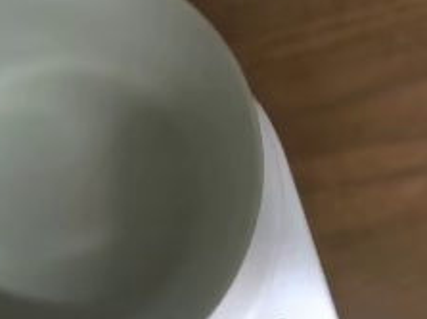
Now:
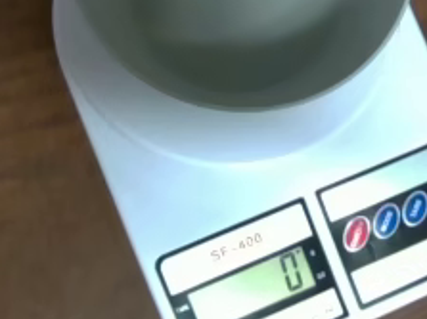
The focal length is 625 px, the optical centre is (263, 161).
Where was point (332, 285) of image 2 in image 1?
out of view
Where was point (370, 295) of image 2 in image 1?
out of view
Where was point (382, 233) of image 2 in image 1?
out of view
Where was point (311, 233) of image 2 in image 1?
out of view
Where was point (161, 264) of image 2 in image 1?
out of view
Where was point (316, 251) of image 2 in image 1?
out of view
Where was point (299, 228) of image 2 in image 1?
out of view
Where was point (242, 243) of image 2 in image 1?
out of view
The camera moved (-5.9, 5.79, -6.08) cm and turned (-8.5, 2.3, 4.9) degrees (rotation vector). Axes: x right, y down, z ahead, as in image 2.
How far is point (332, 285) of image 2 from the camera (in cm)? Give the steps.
In image 1: out of view, so can't triangulate
Estimated depth ≈ 26.7 cm
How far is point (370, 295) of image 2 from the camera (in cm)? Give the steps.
In image 1: out of view, so can't triangulate
Estimated depth ≈ 26.9 cm
